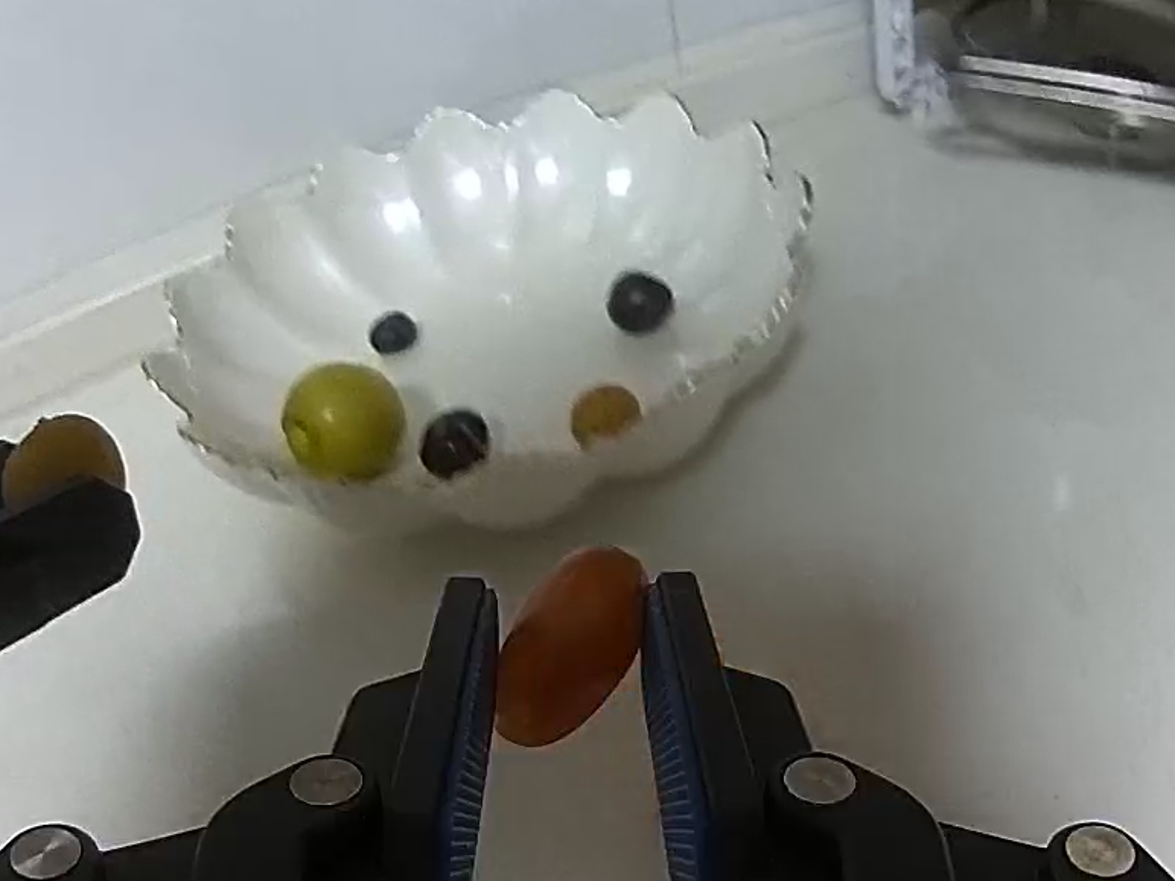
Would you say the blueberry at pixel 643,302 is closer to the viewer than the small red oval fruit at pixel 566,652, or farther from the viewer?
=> farther
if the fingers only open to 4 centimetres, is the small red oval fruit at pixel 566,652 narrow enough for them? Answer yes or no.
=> Yes
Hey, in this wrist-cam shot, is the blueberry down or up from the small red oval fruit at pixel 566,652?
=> up
